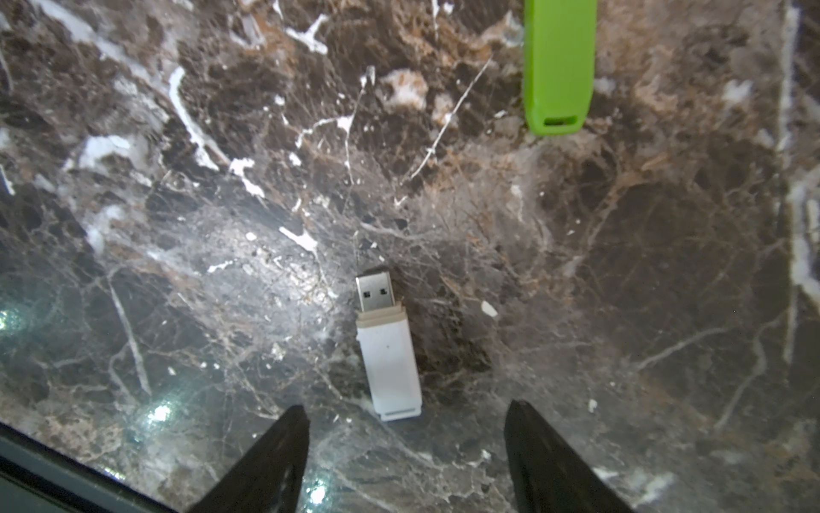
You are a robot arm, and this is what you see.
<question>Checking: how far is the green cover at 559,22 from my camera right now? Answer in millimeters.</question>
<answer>approximately 85 mm</answer>
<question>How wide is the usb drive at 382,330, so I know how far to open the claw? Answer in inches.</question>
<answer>approximately 0.7 in</answer>
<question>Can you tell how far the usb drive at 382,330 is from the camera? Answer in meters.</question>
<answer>approximately 0.101 m</answer>
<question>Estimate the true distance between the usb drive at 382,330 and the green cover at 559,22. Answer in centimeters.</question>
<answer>approximately 10.5 cm</answer>
